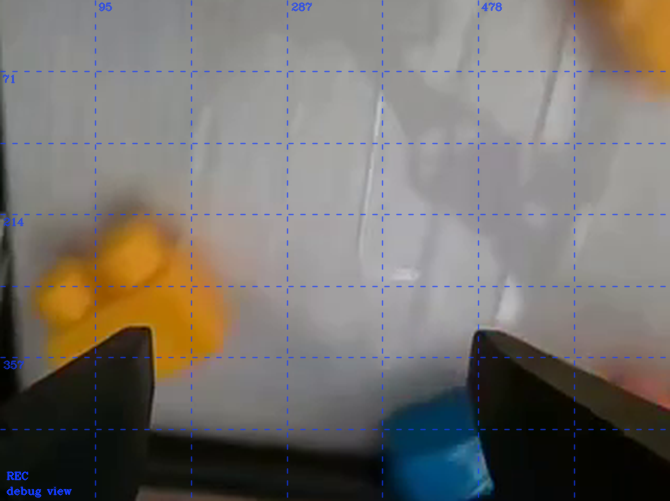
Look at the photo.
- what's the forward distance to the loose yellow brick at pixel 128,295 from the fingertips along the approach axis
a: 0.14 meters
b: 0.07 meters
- a: 0.14 meters
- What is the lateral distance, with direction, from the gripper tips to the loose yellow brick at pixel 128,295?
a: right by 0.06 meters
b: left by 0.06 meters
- b: left by 0.06 meters
